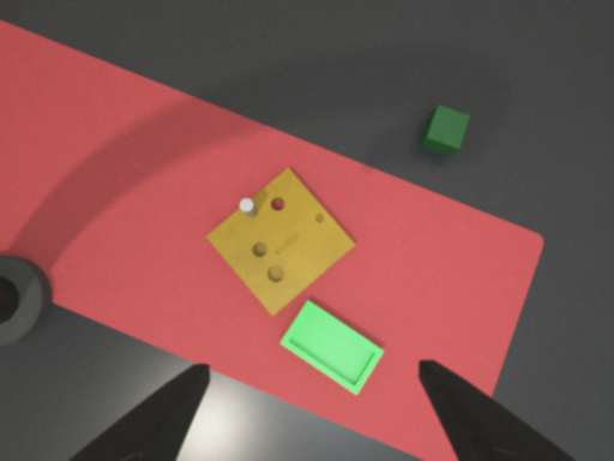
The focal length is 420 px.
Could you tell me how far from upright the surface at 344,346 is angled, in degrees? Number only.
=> 90
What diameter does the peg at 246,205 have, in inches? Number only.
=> 0.5
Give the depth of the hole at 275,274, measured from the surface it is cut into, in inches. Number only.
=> 0.4
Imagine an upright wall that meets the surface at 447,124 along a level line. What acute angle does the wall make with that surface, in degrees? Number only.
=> 90
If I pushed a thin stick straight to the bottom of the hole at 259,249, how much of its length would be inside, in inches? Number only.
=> 0.5
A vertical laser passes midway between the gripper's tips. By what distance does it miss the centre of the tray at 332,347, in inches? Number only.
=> 1.9
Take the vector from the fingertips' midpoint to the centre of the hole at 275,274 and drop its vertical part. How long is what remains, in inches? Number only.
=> 1.7
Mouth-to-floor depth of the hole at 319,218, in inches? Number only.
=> 0.2
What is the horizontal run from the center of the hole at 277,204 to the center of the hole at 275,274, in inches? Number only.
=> 2.8
